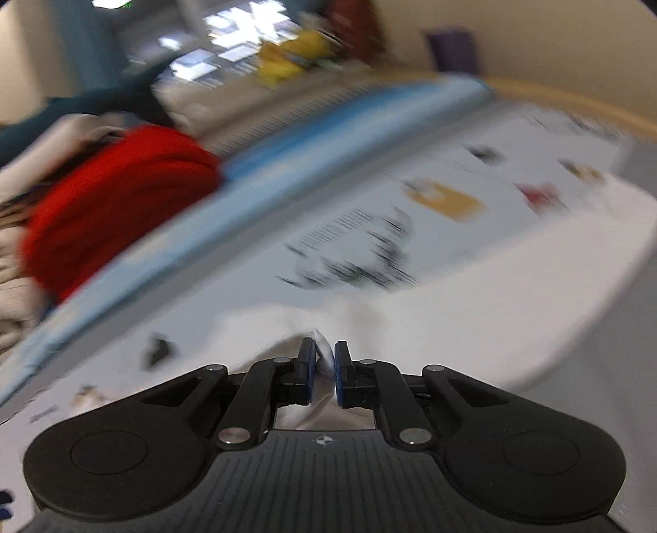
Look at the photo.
Q: Estimate how far the spot at column 546, row 166 lies from the white garment seen at column 472, row 328 in the physical scene.
A: Best guess: 35.1 centimetres.
Q: How far does the spot at column 393, row 164 sit from the spot at column 233, row 288?
A: That's roughly 35.8 centimetres.
Q: Is the white garment seen at column 472, row 328 further back in the scene than the spot at column 473, row 117? Reply YES or NO.
A: NO.
Q: Could you tell me how far apart the spot at column 305, row 87 and the spot at column 391, row 276 really are?
A: Estimated: 109.3 centimetres.
Q: Taking depth into account, what's the distance between the spot at column 391, row 174 and the spot at column 473, row 117?
A: Estimated: 34.4 centimetres.
Q: Work out which of the spot at column 233, row 288 and the spot at column 391, row 276 is closer to the camera.
A: The spot at column 391, row 276, it seems.
Q: Find the distance between the spot at column 391, row 174 and the camera.
A: Close to 50.8 centimetres.
Q: Please tell me whether the spot at column 305, row 87 or the spot at column 393, row 164 is farther from the camera.
A: Probably the spot at column 305, row 87.
